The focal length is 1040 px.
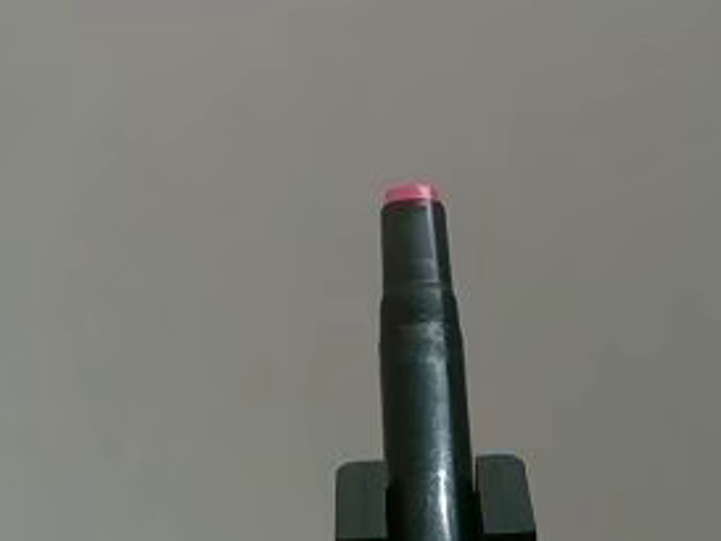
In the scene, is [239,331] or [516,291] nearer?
[516,291]

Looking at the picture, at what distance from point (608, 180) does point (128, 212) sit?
0.499 feet

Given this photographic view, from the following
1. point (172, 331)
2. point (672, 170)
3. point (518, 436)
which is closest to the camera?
point (672, 170)

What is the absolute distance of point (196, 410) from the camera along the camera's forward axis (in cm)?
34.2

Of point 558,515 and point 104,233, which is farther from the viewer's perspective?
point 104,233

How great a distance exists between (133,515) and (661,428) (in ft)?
0.571

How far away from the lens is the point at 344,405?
12.88 inches

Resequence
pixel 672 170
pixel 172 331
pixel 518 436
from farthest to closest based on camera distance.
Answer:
pixel 172 331, pixel 518 436, pixel 672 170

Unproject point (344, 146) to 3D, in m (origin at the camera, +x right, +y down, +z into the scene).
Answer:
(-0.005, -0.038, 0.314)

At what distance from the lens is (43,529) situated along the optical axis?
365 mm

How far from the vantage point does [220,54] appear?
0.321 metres

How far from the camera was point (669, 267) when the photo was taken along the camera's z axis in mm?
293

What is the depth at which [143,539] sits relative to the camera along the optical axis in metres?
0.354

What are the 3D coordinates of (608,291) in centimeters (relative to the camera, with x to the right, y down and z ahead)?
(7.2, 0.6, 29.9)

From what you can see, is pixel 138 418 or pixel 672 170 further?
pixel 138 418

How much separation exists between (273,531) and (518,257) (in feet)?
0.394

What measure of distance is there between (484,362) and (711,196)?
3.23 inches

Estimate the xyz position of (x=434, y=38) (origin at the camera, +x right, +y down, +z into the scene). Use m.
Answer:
(0.022, -0.068, 0.301)

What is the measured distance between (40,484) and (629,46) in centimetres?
24.0

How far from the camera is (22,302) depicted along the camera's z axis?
1.160 feet

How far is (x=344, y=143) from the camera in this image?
0.314m

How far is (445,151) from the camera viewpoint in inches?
12.04

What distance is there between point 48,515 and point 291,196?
5.58 inches
